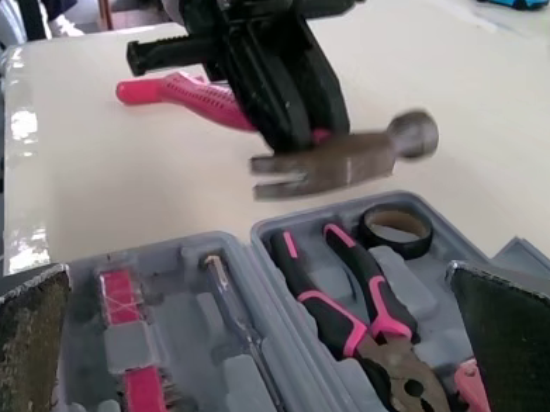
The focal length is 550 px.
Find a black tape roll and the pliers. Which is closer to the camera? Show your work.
Black tape roll: pixel (393, 215), depth: about 34.3 cm
Pliers: pixel (405, 381), depth: about 24.4 cm
Comparison: 24.4 < 34.3
Closer: pliers
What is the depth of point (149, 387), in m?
0.253
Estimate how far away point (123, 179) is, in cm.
43.3
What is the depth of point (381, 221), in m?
0.343
